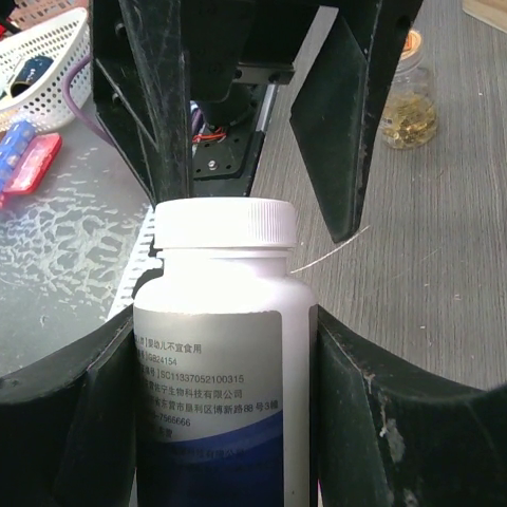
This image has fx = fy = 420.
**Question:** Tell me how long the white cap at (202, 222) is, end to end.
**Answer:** ~3.6 cm

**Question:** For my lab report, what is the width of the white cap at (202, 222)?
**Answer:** ~1.2 cm

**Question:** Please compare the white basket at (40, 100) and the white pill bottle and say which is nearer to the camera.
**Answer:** The white pill bottle

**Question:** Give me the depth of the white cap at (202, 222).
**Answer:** ~9.7 cm

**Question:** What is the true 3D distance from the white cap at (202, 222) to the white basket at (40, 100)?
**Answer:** ~66.7 cm

